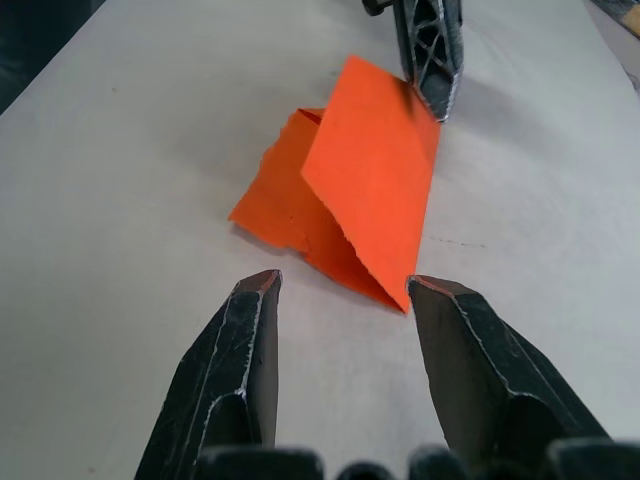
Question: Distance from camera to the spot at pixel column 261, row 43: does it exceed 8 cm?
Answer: Yes.

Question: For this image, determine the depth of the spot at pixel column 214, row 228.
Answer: 14.1 cm.

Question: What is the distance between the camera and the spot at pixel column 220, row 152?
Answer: 15.8 cm.

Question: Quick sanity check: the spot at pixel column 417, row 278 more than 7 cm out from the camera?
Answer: Yes.

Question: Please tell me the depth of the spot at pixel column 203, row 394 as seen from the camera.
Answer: 5.8 cm.

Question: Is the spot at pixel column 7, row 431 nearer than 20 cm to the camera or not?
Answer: Yes.

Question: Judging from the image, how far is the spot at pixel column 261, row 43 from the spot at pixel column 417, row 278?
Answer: 15.9 cm.

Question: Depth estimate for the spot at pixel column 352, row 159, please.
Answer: 14.6 cm.

